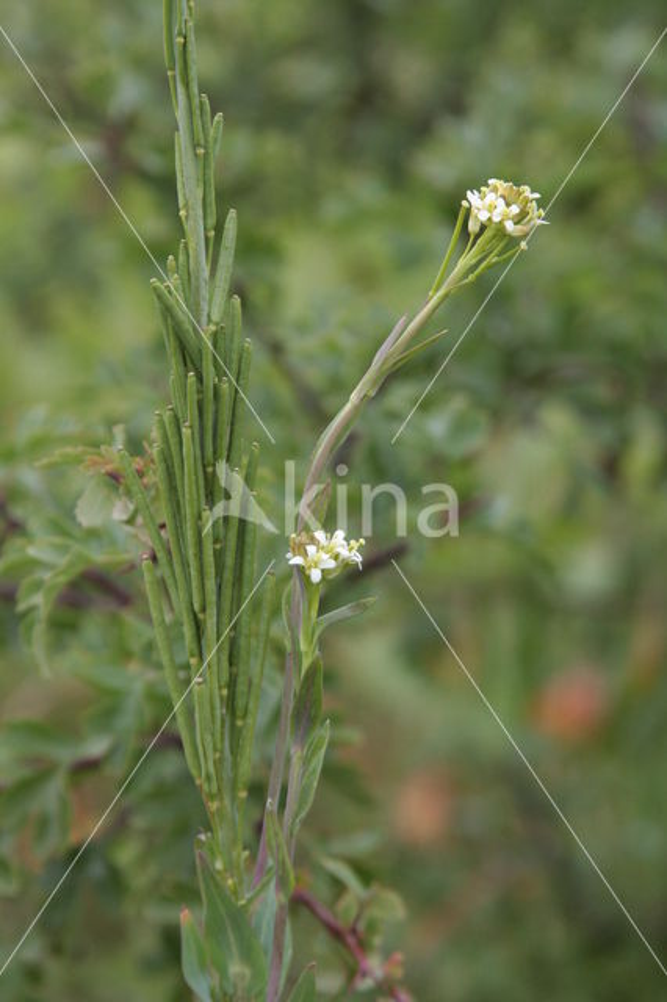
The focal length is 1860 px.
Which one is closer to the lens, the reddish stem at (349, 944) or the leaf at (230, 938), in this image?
the leaf

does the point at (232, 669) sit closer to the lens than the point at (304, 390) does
yes

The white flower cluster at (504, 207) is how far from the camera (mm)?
roughly 332 mm

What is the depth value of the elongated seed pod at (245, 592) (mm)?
roughly 332 mm

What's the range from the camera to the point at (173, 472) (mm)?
roughly 330 mm

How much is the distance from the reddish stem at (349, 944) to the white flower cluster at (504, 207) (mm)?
roughly 164 mm

